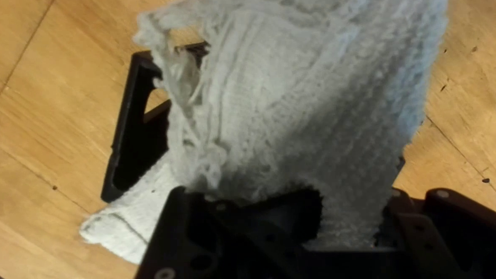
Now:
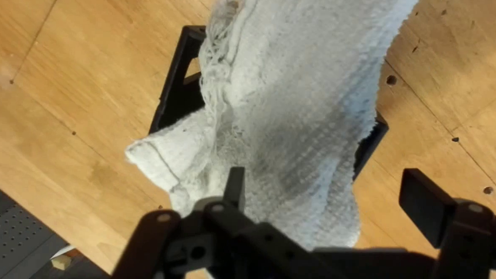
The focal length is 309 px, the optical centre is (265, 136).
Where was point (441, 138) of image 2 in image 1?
[471, 180]
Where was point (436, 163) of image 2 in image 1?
hidden
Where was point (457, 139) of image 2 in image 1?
[487, 180]
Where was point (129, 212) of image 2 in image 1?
[122, 272]
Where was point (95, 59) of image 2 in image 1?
[79, 106]
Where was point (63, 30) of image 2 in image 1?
[40, 74]
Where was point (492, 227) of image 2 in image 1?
on the gripper
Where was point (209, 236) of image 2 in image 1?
on the gripper
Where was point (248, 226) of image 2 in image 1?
on the gripper
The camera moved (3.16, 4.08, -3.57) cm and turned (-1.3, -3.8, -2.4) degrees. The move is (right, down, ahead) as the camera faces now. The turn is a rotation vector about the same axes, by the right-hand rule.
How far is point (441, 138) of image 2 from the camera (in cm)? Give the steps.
Match in image 1: (471, 180)
Lens distortion: small
Corrected for the turn = (471, 180) rotated by (1.3, 3.8, 2.4) degrees = (499, 184)
Shift in x = 499 − 441 = 58 px
Pixels from centre = 499 − 265 = 234 px
Depth = (focal length × move right − pixels from centre × move ahead) / shift = (309 × 3.16 − 234 × (-3.57)) / 58 = (976.44 − (-835.38)) / 58 = 1811.82 / 58 = 31.2 cm
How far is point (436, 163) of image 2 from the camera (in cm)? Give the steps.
Match in image 1: hidden, so can't triangulate
Estimated depth ≈ 32.3 cm
